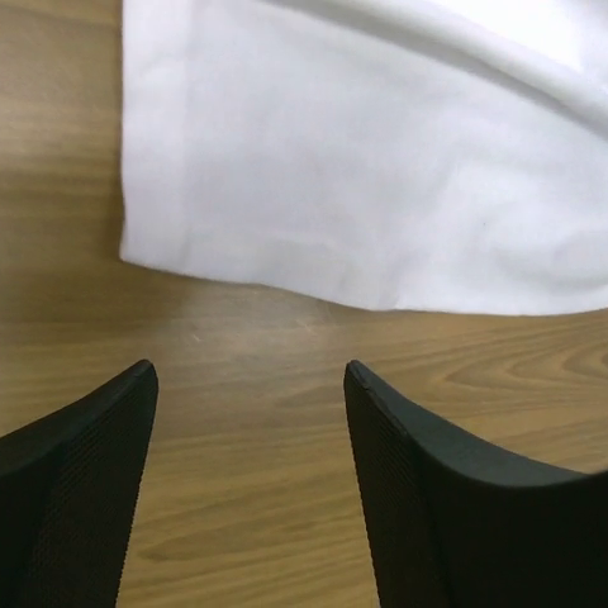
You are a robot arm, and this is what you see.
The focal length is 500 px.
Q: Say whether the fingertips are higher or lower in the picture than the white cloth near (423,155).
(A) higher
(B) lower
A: B
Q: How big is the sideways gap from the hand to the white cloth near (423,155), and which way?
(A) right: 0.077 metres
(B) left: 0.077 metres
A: A
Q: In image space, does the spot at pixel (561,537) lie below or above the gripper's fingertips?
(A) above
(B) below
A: B
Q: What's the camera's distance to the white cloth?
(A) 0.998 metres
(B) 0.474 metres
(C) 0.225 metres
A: C
